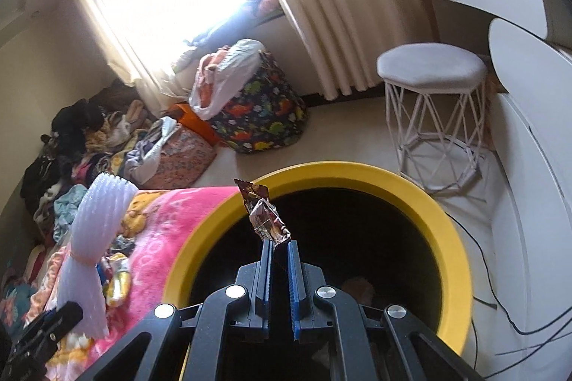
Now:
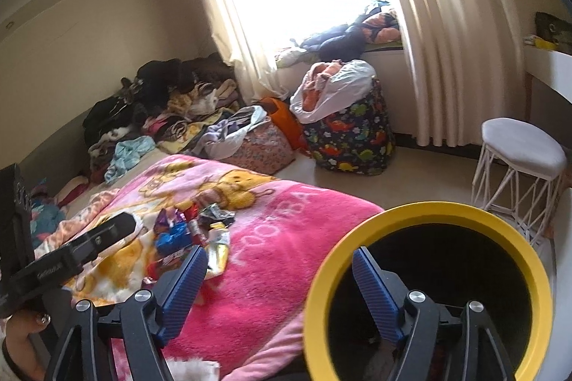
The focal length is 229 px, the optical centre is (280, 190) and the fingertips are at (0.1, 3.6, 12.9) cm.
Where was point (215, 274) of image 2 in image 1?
[120, 300]
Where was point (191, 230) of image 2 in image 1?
[101, 267]
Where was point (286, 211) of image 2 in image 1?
[167, 223]
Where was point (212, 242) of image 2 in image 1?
[115, 272]
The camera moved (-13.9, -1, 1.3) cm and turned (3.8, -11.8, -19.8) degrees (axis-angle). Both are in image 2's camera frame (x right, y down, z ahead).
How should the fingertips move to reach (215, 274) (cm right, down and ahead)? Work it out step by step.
Match in image 1: (120, 300)
Lens distortion: too large to triangulate
Depth by eye ≈ 26.4 cm
Right of the camera ≈ -8.1 cm
Down from the camera ≈ 10.5 cm
Offset = (right, down, depth) - fingertips = (-8.1, 10.5, 26.4) - (0.1, 3.6, 12.9) = (-8.2, 6.9, 13.5) cm
Is that point where the fingertips would close? no
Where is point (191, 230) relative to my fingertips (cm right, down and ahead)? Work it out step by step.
Match in image 1: (101, 267)
Lens distortion: too large to triangulate
Depth by eye ≈ 34.0 cm
Right of the camera ≈ -14.1 cm
Down from the camera ≈ 6.3 cm
Offset = (right, down, depth) - fingertips = (-14.1, 6.3, 34.0) - (0.1, 3.6, 12.9) = (-14.2, 2.7, 21.1) cm
Is that point where the fingertips would close? no
